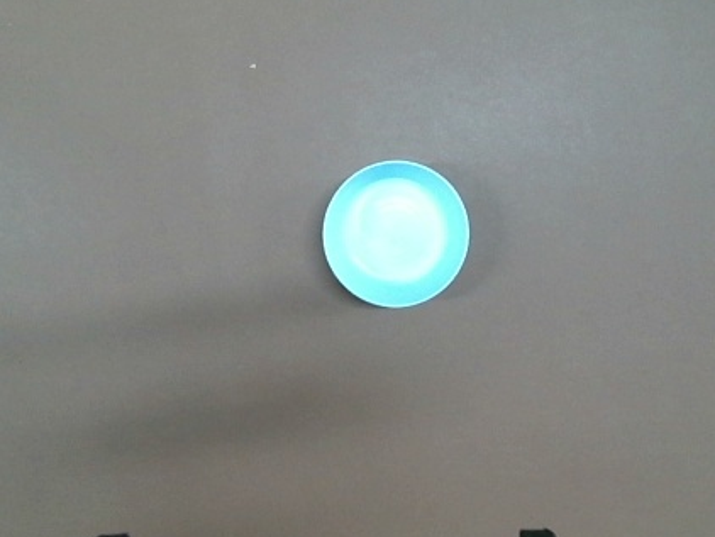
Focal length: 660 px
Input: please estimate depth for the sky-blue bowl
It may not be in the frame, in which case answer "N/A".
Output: 57.5 centimeters.
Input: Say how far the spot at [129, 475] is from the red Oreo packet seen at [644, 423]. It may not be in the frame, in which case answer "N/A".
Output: N/A
